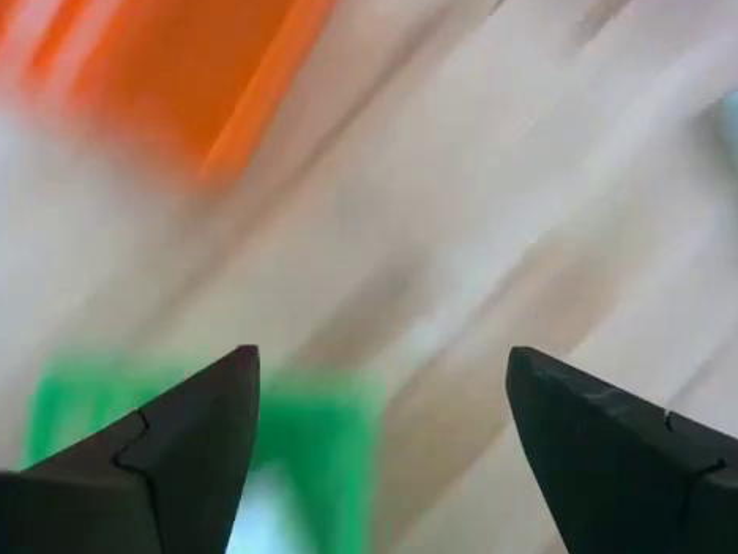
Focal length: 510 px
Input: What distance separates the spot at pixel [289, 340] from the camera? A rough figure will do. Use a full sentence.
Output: From the viewpoint of this photo, the spot at pixel [289, 340] is 23 centimeters away.
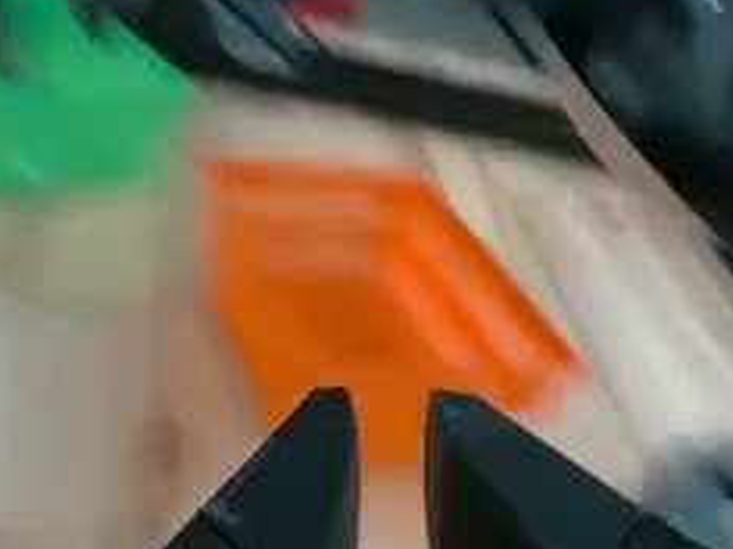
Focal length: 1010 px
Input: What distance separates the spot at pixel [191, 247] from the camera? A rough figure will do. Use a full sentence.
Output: From the viewpoint of this photo, the spot at pixel [191, 247] is 48 centimeters away.
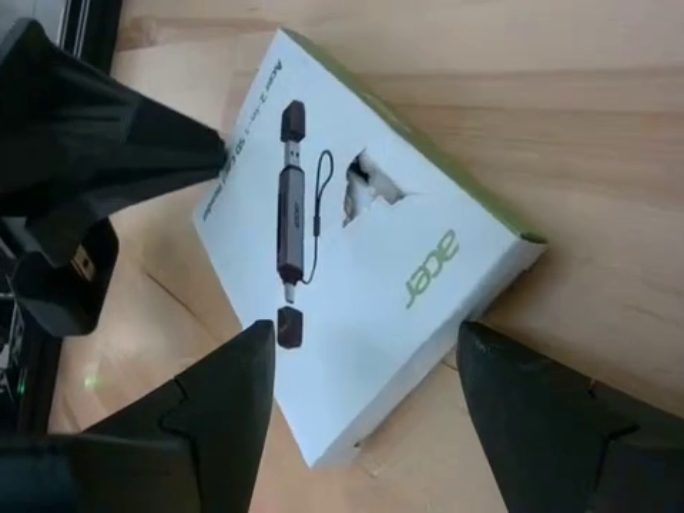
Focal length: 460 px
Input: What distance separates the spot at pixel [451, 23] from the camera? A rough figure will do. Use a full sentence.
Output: From the viewpoint of this photo, the spot at pixel [451, 23] is 11 centimeters away.
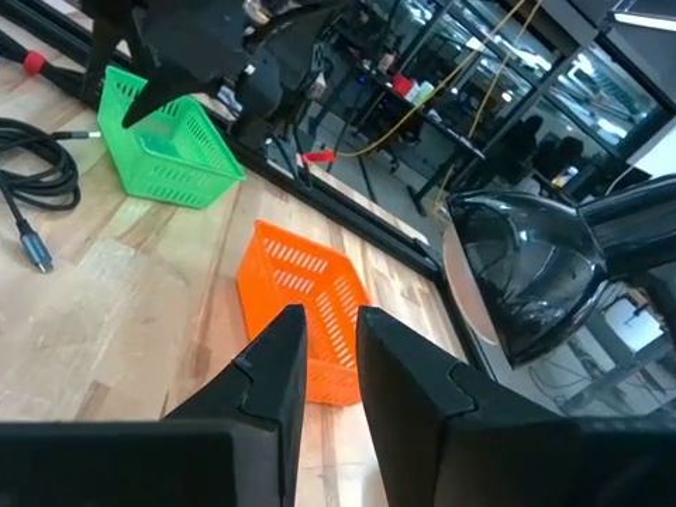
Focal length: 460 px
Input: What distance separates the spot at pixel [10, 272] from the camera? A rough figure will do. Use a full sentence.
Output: From the viewpoint of this photo, the spot at pixel [10, 272] is 26 centimeters away.
